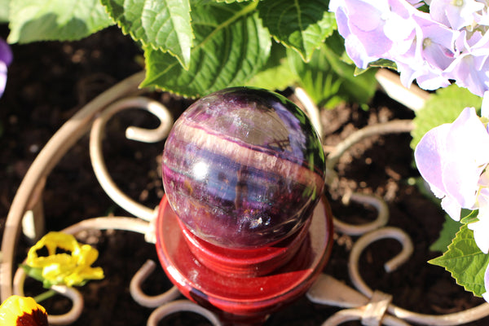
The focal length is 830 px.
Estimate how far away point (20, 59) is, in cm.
55.3
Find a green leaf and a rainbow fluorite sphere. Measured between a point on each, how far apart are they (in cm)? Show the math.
Green leaf: pixel (332, 77), depth ≈ 46.2 cm
Rainbow fluorite sphere: pixel (244, 167), depth ≈ 30.4 cm
Gap across the image ≈ 6.9 cm
Depth gap = 46.2 − 30.4 = 15.8 cm
Straight-line distance = √(gap across the image² + depth gap²) = √(6.9² + 15.8²) = 17.2 cm
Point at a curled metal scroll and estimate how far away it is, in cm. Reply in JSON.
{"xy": [134, 136], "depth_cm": 42.4}
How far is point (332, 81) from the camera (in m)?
0.465
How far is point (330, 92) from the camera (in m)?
0.470
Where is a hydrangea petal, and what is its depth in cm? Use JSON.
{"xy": [432, 157], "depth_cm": 31.0}
